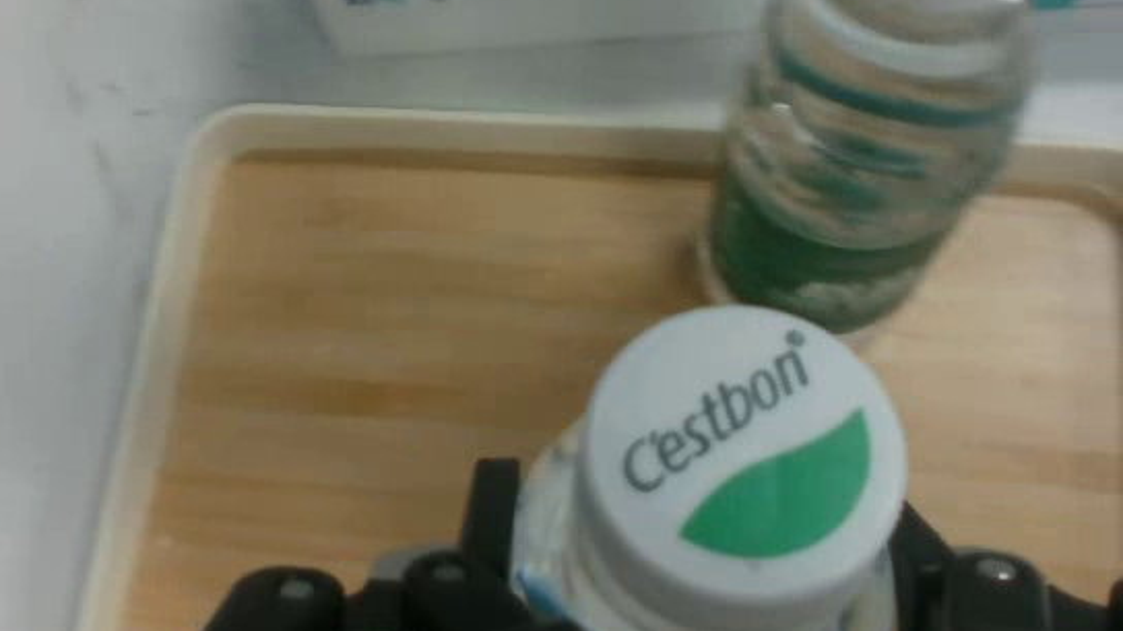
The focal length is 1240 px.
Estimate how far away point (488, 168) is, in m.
0.398
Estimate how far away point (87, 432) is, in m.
0.390
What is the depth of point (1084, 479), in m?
0.346
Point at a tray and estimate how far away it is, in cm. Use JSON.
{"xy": [395, 295], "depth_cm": 38.9}
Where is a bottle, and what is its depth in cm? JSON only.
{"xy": [872, 116], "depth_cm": 24.3}
